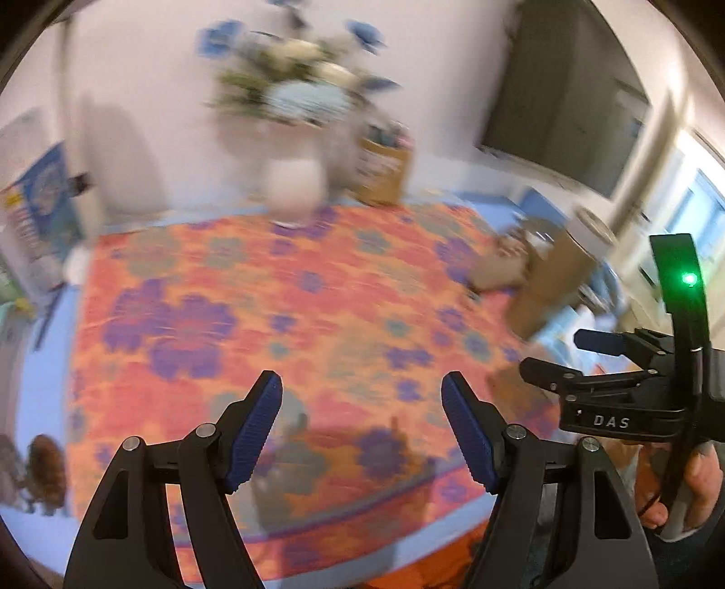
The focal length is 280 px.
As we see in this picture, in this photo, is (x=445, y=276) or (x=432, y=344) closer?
(x=432, y=344)

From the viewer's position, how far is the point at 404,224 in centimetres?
47.3

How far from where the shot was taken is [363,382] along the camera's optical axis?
0.28 m

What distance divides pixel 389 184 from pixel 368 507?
1.535ft

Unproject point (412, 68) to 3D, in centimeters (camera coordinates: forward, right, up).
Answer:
(35.9, 9.5, 41.8)

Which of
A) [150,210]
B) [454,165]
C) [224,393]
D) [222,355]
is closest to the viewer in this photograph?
[224,393]

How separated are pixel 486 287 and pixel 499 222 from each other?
0.999 ft

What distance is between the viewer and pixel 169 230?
0.36 meters

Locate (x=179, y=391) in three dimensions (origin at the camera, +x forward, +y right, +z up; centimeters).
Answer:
(22.9, -18.1, -9.0)

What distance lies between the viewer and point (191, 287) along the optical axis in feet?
1.01

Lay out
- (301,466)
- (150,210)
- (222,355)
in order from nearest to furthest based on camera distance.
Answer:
(301,466) < (222,355) < (150,210)

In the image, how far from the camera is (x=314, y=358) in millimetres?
288

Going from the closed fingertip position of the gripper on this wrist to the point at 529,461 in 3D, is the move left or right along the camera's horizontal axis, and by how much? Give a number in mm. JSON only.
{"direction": "right", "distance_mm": 48}

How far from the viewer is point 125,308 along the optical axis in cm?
26.6

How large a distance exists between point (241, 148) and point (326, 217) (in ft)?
0.64

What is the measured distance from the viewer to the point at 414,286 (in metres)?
0.38

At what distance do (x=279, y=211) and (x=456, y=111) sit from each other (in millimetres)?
423

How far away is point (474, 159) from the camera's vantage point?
57.4 cm

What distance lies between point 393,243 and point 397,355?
198mm

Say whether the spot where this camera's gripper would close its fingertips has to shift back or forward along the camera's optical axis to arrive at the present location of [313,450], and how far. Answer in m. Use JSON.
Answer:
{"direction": "forward", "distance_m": 0.096}

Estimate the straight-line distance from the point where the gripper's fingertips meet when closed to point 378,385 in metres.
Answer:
0.16

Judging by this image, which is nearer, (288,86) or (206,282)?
(288,86)

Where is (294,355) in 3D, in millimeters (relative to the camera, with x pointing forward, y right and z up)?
(285, -68, -56)

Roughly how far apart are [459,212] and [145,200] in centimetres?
62.4

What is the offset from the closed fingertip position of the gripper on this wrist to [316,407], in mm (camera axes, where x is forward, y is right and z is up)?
(124, -40, -67)

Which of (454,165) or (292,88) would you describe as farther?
(454,165)

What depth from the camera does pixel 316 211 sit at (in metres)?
0.45
